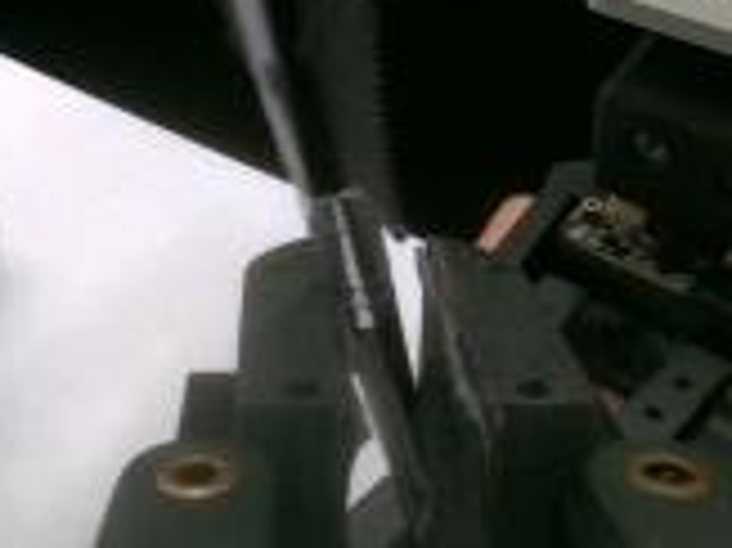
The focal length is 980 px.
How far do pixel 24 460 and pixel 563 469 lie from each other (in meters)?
0.23

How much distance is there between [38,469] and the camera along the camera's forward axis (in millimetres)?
277

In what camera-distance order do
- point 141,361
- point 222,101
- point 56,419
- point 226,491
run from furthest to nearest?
1. point 222,101
2. point 141,361
3. point 56,419
4. point 226,491

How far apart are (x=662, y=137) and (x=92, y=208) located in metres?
0.30

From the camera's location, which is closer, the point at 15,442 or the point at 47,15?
the point at 15,442

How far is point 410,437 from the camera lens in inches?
3.78

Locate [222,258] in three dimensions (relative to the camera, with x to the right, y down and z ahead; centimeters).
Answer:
(-6.4, -0.7, 42.6)

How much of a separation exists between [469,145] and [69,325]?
649 millimetres

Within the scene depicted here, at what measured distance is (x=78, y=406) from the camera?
0.31 m

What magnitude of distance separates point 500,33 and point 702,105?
2.453 ft

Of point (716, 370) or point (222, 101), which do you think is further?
point (222, 101)

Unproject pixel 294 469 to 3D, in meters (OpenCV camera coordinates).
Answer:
(-0.006, 0.016, 0.078)

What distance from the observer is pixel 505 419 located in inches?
3.00

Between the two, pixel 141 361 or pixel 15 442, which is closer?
pixel 15 442

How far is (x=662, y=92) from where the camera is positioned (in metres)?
0.18

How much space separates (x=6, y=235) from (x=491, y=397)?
340 mm

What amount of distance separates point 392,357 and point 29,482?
0.21 meters

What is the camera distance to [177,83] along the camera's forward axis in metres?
1.04

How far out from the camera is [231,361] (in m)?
0.36

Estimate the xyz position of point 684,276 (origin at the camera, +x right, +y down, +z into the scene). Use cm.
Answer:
(6.3, 0.0, 20.0)

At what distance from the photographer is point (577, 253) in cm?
20.8

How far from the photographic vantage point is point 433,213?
991 mm

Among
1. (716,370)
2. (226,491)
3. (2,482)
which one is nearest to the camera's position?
(226,491)
